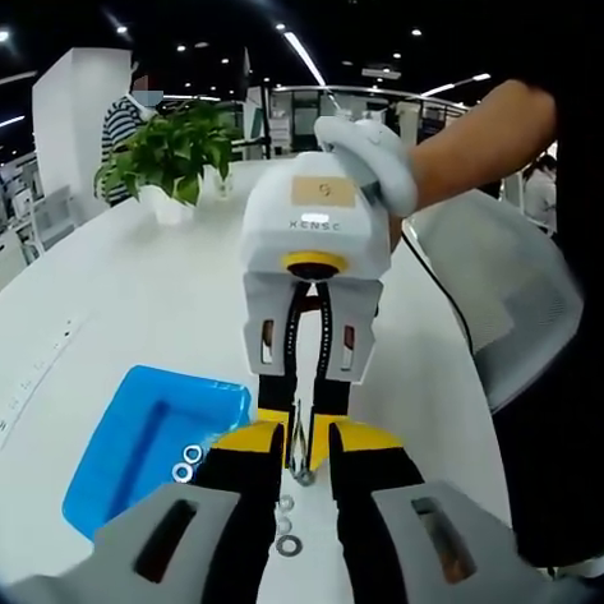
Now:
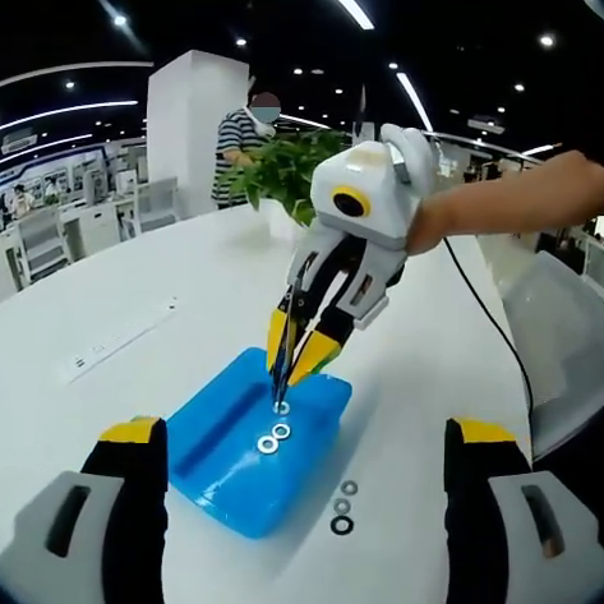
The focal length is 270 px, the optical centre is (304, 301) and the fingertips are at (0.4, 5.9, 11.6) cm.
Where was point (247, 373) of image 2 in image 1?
[140, 396]
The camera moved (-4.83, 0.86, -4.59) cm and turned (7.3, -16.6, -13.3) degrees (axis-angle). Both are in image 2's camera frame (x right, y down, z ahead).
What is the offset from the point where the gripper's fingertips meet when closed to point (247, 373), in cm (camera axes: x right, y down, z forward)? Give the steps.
In image 1: (140, 396)
Lens distortion: too large to triangulate
Depth ≈ 28.5 cm
Right of the camera ≈ -6.3 cm
Down from the camera ≈ 8.0 cm
From the fingertips = (right, down, depth) - fingertips = (-6.3, 8.0, 28.5) - (0.4, 5.9, 11.6) = (-6.7, 2.1, 16.9) cm
Would the fingertips close on that exact spot? no
